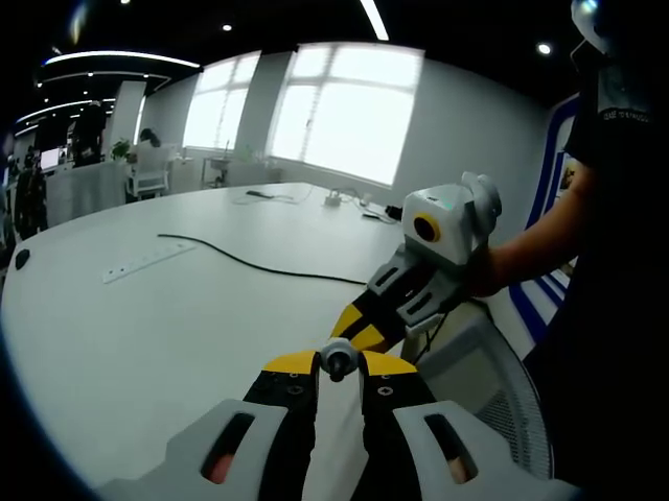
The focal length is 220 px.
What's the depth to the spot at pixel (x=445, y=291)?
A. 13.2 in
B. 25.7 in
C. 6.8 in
C. 6.8 in
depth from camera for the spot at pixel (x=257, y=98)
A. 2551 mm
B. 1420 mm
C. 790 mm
A. 2551 mm
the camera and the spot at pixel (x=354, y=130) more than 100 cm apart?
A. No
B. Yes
B. Yes
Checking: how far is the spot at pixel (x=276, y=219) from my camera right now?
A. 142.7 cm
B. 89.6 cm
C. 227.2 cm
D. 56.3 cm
B. 89.6 cm
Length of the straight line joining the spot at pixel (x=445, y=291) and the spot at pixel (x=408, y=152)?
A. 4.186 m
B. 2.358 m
B. 2.358 m
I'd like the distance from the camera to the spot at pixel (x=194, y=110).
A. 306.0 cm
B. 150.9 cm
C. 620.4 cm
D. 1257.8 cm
A. 306.0 cm
